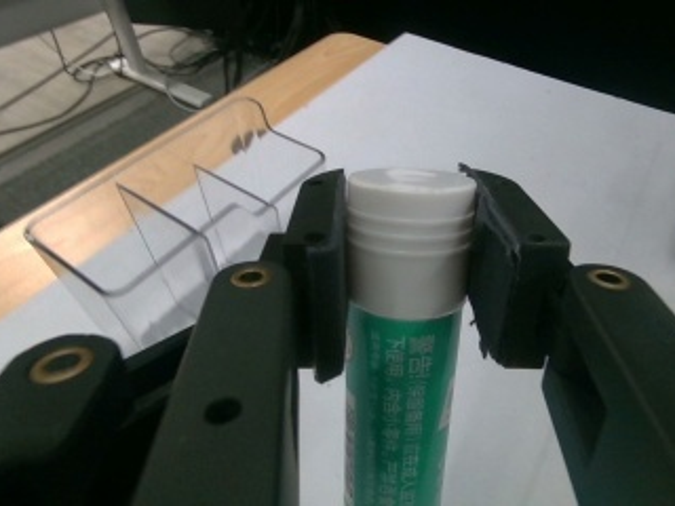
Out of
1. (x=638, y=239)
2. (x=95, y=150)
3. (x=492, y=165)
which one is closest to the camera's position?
(x=638, y=239)

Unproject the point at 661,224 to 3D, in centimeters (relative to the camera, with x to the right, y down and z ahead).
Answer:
(24.5, -2.2, 32.6)

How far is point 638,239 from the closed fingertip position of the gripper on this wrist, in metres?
0.294

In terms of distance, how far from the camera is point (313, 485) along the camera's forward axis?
8.55 inches

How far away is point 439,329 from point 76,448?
7.0 centimetres

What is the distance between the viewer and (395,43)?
525mm

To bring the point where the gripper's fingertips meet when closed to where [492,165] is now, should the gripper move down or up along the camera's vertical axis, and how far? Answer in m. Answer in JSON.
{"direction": "up", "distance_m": 0.069}

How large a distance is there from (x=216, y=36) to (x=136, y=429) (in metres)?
2.022

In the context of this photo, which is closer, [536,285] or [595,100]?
[536,285]

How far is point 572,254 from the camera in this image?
12.15 inches

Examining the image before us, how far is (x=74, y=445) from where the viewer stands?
54mm

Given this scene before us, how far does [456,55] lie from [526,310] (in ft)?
1.618

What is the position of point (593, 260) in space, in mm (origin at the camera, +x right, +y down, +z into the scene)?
(178, 5, 304)

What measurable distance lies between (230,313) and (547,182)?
1.152 ft

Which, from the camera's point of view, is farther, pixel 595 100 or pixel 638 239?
pixel 595 100

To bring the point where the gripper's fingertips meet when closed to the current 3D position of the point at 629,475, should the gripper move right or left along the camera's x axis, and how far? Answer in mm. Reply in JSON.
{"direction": "right", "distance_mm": 23}

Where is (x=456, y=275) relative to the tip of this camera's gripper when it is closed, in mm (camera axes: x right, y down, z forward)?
(12, 9, -10)

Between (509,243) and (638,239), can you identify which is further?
(638,239)

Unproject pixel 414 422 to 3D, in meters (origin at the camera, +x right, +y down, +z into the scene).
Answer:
(0.018, 0.039, 0.105)

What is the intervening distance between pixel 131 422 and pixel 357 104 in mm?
413

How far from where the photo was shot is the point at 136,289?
237mm

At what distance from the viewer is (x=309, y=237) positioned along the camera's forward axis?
8.5cm

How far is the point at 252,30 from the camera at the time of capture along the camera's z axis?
1.739 metres

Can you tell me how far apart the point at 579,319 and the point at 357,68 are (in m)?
0.466

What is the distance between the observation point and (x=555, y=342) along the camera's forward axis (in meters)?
0.078

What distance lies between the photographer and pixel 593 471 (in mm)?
63

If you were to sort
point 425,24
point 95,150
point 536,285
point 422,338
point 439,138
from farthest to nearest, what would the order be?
point 95,150 > point 425,24 > point 439,138 > point 422,338 > point 536,285
